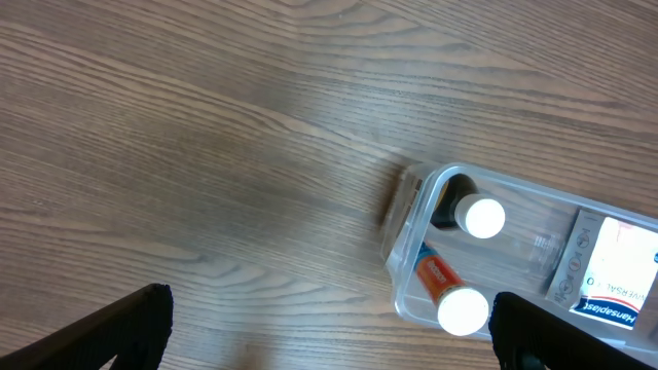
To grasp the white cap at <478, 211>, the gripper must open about 35 mm.
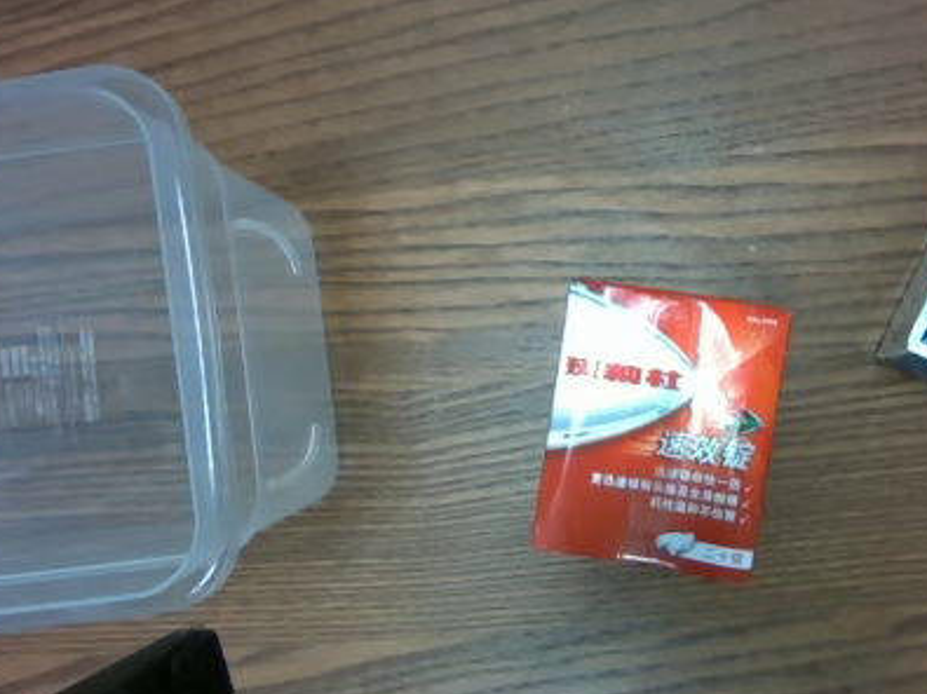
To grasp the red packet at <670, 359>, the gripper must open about 68 mm.
